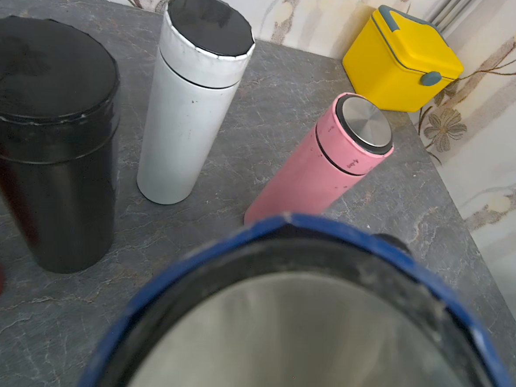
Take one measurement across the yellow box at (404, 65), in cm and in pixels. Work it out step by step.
True size ≈ 23.2 cm
Endpoints: (359, 34), (440, 90)
Apparent size = sqrt((440 - 359)^2 + (90 - 34)^2) = 98 px
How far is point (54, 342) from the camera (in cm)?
24.4
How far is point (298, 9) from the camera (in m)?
0.624
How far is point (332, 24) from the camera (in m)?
0.685
